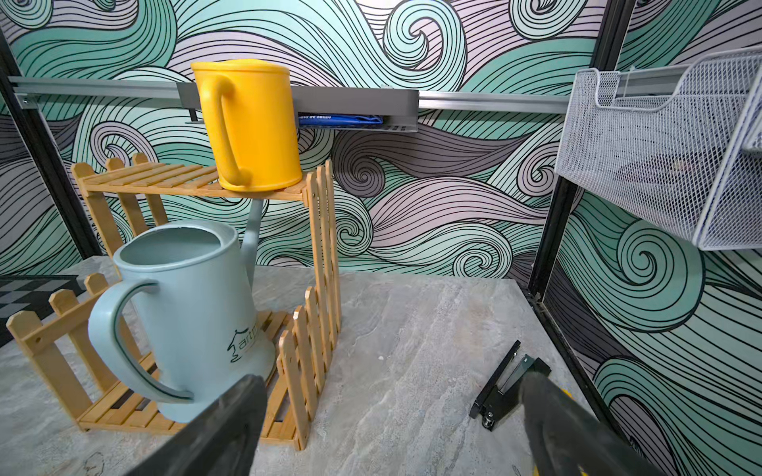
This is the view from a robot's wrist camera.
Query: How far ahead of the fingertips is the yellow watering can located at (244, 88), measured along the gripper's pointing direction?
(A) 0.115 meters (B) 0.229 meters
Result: (B) 0.229 meters
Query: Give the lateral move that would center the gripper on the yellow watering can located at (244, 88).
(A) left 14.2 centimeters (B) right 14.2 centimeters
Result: (A) left 14.2 centimeters
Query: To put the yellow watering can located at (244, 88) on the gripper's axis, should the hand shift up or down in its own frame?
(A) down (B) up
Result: (B) up
